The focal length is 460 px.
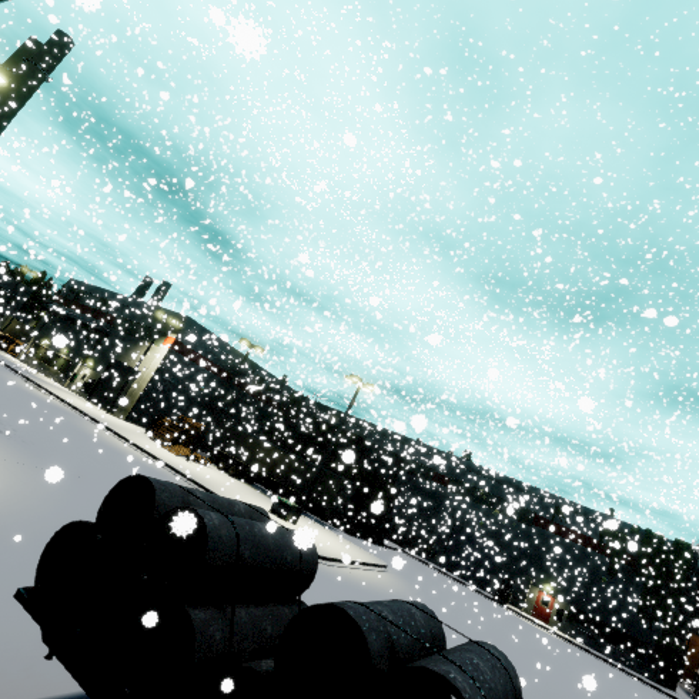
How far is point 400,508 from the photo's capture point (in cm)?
5007

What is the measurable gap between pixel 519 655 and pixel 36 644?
23430 mm

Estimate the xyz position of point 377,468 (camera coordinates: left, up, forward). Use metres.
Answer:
(-2.81, -11.49, 44.24)

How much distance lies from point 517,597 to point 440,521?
9683 mm

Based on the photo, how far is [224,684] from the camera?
3580 millimetres

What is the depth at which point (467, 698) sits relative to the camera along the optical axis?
3226 mm

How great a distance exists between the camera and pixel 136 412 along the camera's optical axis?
42.6m

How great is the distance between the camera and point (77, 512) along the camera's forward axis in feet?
44.9

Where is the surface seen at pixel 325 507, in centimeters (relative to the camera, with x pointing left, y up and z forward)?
(179, -1271, 3728)

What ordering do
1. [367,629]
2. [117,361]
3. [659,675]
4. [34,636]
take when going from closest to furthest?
1. [367,629]
2. [34,636]
3. [659,675]
4. [117,361]

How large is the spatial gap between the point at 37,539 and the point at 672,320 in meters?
12.9

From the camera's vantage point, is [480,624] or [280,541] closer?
[280,541]

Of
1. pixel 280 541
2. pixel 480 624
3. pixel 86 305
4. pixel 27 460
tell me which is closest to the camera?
pixel 280 541

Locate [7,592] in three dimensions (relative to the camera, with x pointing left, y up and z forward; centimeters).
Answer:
(578, -413, 818)

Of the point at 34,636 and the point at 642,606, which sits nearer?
the point at 34,636

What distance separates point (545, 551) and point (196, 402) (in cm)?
3718

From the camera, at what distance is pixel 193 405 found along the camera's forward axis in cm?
4782

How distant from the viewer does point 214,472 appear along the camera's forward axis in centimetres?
3565

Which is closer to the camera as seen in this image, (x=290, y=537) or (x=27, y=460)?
(x=290, y=537)

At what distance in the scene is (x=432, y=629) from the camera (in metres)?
5.07

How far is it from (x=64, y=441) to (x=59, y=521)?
387 inches

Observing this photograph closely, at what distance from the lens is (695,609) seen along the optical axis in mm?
50745

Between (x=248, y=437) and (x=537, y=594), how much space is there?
30.1 metres
